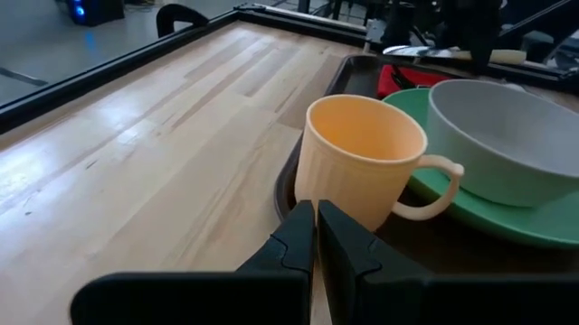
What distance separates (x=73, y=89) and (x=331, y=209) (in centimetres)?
39.6

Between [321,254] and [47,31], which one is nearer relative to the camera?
[321,254]

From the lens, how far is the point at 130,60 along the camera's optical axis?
0.43 metres

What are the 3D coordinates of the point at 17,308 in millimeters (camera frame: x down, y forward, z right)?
(87, 177, -166)

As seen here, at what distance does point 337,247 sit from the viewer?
0.07 m

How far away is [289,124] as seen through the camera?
0.37m

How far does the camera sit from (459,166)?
20.6 centimetres

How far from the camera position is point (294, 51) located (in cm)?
57.8

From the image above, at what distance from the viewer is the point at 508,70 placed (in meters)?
0.58

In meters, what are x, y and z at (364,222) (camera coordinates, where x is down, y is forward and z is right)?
(0.045, 0.226, 0.056)

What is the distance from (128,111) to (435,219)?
359 millimetres

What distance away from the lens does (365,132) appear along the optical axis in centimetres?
24.7

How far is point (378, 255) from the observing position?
2.55 inches

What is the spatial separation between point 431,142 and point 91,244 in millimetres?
315

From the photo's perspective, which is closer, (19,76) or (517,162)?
(517,162)

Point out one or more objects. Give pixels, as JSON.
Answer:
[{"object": "cup", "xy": [362, 157]}]

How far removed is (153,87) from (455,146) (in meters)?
0.38

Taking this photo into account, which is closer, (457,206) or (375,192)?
(375,192)
